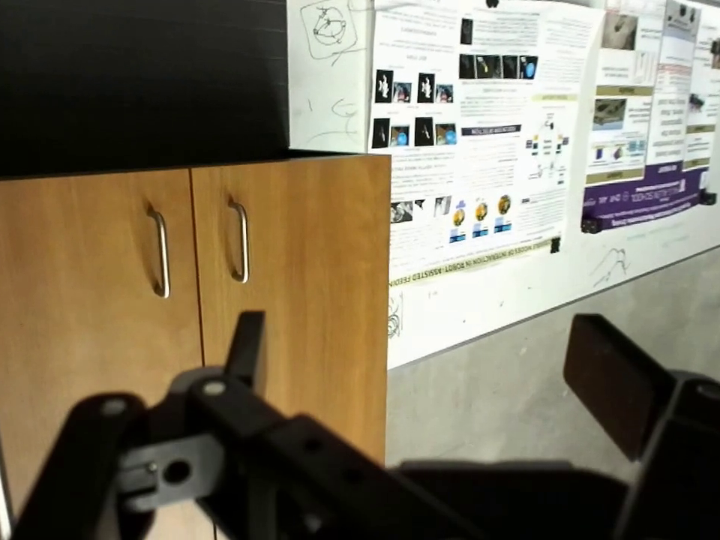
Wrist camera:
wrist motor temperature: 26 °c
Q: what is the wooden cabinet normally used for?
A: storing things
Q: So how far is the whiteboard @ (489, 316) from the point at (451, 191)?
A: 0.44 m.
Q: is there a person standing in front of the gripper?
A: no, nobody's in view
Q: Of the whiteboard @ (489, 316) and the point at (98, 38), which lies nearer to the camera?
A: The point at (98, 38).
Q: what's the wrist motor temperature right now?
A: 26 °c
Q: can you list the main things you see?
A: wooden cabinet, metal handles, whiteboard, posters, grey wall, black gripper
